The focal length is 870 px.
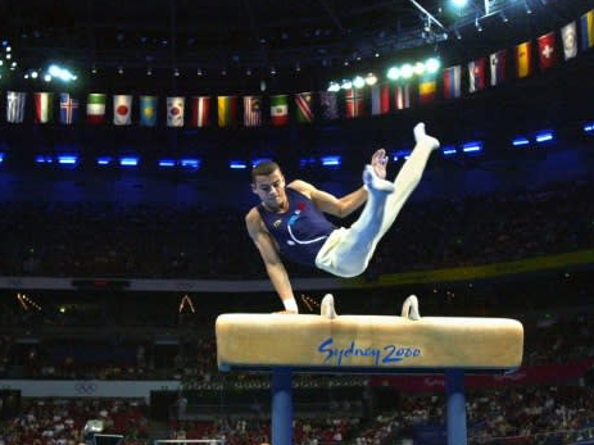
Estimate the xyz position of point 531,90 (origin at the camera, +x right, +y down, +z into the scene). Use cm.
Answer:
(806, -453, 2962)

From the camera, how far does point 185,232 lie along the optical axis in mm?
39119

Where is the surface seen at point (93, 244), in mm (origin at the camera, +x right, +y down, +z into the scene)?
(-8861, 949, 38035)

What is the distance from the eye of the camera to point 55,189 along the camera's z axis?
40358 mm

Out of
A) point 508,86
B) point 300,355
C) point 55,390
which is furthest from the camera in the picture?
point 55,390

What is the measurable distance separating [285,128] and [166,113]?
16.7 feet

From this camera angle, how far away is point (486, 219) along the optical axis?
3670 cm

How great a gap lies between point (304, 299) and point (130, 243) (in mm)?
8103

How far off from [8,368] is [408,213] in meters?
17.8

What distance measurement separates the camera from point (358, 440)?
30.0 metres

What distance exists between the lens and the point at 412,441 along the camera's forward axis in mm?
30584

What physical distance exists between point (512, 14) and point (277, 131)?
11922 millimetres

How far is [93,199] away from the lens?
40.4 m

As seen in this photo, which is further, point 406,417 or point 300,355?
point 406,417

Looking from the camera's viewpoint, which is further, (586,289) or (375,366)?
(586,289)

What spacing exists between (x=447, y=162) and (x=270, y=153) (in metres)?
7.63

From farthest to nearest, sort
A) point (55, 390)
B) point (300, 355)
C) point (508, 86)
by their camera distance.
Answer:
point (55, 390) > point (508, 86) > point (300, 355)

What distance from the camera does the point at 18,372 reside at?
1330 inches

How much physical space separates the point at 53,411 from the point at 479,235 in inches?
719

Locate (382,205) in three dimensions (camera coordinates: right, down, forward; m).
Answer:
(0.59, -0.11, 5.90)

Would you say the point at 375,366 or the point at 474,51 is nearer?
the point at 375,366

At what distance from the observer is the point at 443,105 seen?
31245 mm

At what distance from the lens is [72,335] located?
36.7 meters
